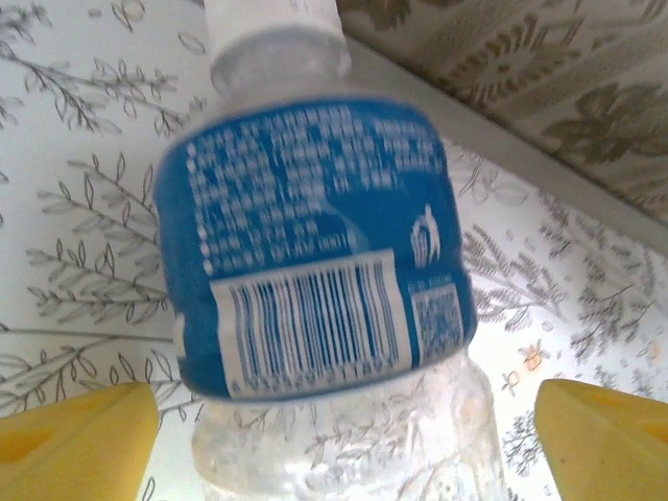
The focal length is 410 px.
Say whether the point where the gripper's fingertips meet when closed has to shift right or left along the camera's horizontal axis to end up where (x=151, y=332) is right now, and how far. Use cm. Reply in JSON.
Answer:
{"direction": "left", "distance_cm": 5.0}

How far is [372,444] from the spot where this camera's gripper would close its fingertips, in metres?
0.048

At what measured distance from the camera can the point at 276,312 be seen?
61 millimetres

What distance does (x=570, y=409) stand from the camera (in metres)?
0.081

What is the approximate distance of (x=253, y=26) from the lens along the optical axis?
0.260ft

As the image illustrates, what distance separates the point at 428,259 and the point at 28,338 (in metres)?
0.093

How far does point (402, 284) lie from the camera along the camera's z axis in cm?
6.5

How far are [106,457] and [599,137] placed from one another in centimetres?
23.3

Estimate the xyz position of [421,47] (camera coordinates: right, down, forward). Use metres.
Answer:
(0.035, -0.085, 0.168)

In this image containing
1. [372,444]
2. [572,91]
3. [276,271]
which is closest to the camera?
[276,271]

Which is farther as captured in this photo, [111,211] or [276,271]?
[111,211]

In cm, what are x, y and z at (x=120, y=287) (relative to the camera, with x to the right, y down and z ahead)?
(-5.5, 0.9, 10.3)

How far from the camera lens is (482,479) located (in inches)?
5.97

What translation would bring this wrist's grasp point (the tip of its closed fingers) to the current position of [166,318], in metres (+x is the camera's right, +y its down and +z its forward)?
(-0.047, -0.016, 0.014)

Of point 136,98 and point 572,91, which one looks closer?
point 136,98

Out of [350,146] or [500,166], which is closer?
[350,146]

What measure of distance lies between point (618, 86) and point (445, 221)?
14.9cm

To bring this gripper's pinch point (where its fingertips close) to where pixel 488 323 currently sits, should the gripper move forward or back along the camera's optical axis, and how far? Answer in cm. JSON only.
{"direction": "forward", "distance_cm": 6.8}

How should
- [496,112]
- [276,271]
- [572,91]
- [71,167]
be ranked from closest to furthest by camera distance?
[276,271], [71,167], [572,91], [496,112]

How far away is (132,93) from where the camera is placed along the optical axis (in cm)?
11.0

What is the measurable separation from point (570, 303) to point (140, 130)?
18.8 cm

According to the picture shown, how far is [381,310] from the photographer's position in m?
0.063

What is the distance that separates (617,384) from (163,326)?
21.0cm

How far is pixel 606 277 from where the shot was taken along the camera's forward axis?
0.666 feet

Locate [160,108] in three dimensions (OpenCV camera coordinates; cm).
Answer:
(-4.9, -4.0, 11.3)

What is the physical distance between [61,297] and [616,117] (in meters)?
0.225

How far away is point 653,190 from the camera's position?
0.765 ft
